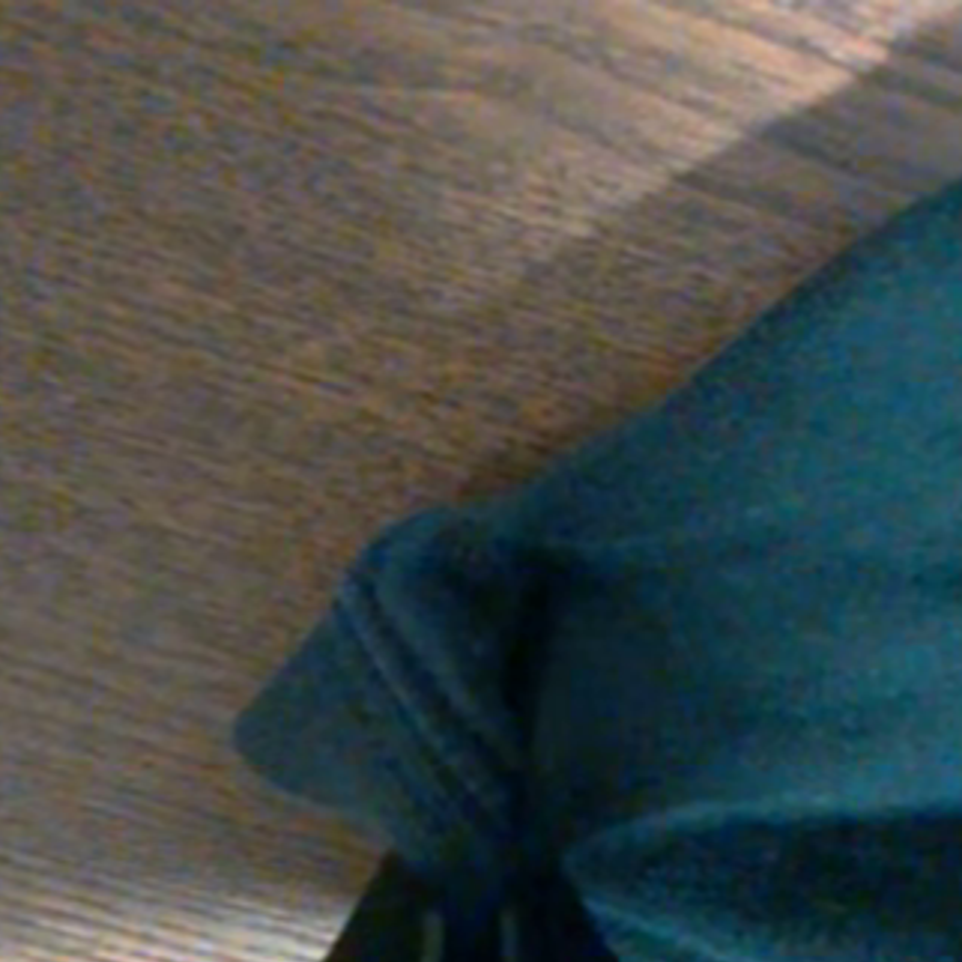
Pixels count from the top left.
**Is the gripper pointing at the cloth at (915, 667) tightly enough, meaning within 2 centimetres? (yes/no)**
no

